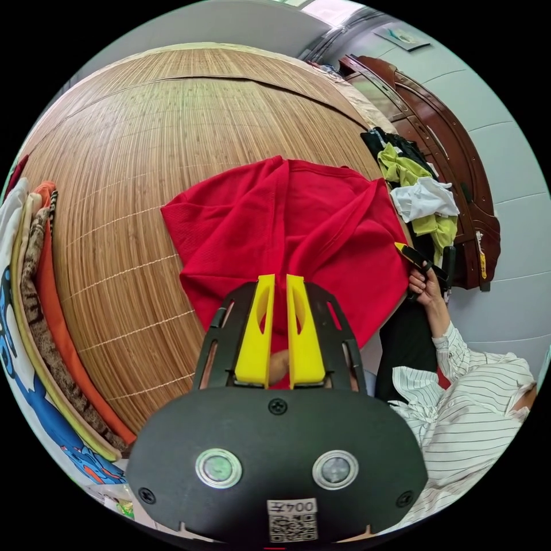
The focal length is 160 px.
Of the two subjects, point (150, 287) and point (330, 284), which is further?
point (330, 284)

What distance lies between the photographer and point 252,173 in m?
0.302

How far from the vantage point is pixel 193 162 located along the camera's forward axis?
25.3cm

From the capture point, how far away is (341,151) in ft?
1.616

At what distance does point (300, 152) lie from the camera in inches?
15.20

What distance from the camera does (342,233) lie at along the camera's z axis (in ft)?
1.195

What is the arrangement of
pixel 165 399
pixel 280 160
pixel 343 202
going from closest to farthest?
pixel 165 399
pixel 280 160
pixel 343 202

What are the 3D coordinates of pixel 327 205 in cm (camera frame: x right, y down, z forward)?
(12.9, -19.2, 38.1)

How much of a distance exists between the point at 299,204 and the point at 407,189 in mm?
770

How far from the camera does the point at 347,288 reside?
37.6 centimetres

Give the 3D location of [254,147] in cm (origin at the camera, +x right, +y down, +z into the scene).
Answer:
(-5.7, -32.9, 32.1)

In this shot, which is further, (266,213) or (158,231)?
(266,213)

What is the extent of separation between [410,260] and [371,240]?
0.696ft

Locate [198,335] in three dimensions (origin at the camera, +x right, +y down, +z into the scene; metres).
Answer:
(-0.126, 0.089, 0.234)

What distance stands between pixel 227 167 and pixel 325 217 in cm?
25.5

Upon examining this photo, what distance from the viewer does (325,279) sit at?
13.72 inches

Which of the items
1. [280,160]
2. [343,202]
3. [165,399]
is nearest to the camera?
[165,399]

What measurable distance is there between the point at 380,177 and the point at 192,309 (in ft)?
3.137

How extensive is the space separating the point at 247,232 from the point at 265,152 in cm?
24.6

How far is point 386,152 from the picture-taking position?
2.134 ft

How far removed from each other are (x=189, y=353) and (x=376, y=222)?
616 mm

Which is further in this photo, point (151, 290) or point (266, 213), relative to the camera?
point (266, 213)

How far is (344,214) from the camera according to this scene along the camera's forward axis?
382 millimetres
